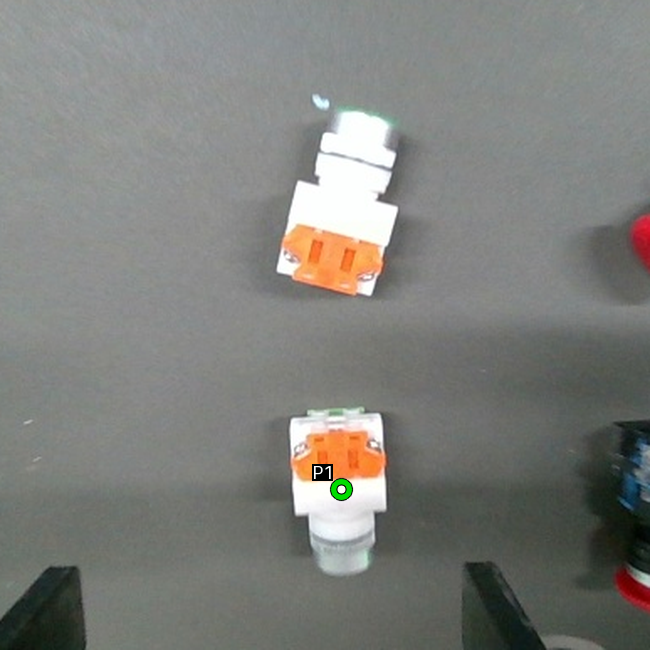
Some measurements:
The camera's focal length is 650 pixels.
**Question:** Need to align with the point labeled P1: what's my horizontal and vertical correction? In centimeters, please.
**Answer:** Approximately 2.0 centimeters to the right and 0.4 centimeters up.

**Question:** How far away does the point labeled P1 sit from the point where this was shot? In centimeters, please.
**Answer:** The camera is 25.6 centimeters from the point labeled P1.

